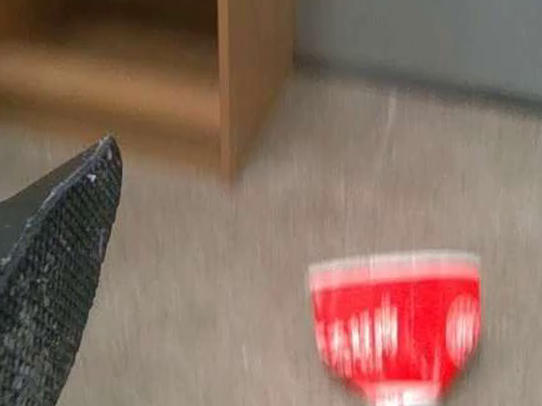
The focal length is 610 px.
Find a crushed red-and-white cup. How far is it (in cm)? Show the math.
Location: (396, 325)
Edges: (316, 346), (478, 336)
Span in the image = √((478 − 316)² + (346 − 336)²) = 162 px
Physical span ≈ 14.6 cm
Depth = focal length × physical span / span in the image = 610 × 14.6 / 162 = 55.0 cm
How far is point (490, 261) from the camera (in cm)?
68.6
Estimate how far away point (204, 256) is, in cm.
65.9
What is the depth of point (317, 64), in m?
0.978
